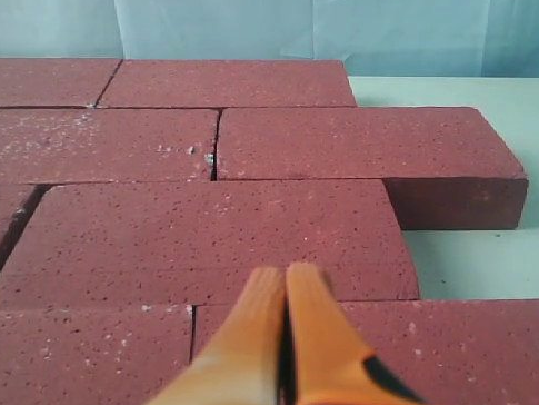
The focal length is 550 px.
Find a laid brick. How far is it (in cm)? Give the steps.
Position in the image: (135, 244)
Edge pixels: (15, 247), (401, 238)
Apparent span = √((401 − 15)² + (247 − 238)²) = 386 px
Actual span ≈ 23.5 cm
Distance from the camera = focal length × actual span / apparent span = 550 × 23.5 / 386 = 33.5 cm
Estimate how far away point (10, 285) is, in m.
0.305
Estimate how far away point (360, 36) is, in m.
0.693
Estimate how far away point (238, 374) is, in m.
0.075
